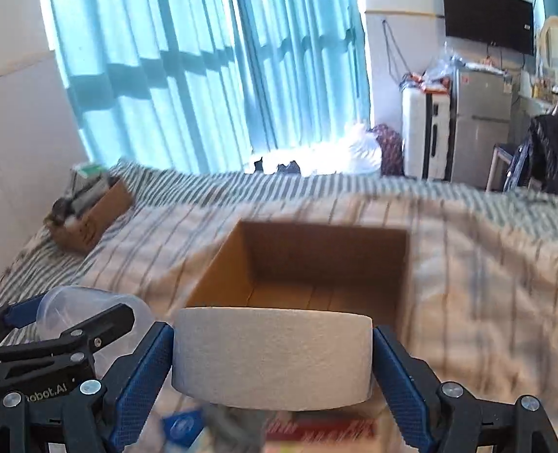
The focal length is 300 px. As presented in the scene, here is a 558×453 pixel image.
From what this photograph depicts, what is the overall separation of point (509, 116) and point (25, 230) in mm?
2405

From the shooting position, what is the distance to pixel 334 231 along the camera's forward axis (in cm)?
35.6

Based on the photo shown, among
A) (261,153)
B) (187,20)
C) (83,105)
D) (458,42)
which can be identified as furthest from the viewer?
(261,153)

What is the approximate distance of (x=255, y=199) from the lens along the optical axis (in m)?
0.622

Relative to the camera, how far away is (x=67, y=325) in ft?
0.519

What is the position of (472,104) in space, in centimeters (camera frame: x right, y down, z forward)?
(117.3, -76.0, 144.6)

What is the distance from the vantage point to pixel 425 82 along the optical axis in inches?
61.93

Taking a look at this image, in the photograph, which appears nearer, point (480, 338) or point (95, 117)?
point (480, 338)

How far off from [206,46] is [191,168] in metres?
0.780

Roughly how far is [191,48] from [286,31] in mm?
852

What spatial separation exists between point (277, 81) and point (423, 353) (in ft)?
7.371

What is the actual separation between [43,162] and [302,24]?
6.358 ft

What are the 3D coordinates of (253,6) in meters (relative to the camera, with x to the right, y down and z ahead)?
(-0.179, -1.652, 1.807)

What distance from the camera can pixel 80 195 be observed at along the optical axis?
59.4cm

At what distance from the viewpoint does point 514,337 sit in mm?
270

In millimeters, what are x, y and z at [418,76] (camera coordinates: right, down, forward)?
(903, -987, 1631)

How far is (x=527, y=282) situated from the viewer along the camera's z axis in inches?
12.07

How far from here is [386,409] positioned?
0.254m

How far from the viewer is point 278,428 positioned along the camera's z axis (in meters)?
0.220

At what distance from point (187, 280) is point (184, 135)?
1.234m

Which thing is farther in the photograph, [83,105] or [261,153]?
[261,153]

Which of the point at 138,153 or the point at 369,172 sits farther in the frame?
the point at 369,172

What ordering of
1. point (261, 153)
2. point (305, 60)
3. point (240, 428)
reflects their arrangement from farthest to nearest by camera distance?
point (261, 153), point (305, 60), point (240, 428)
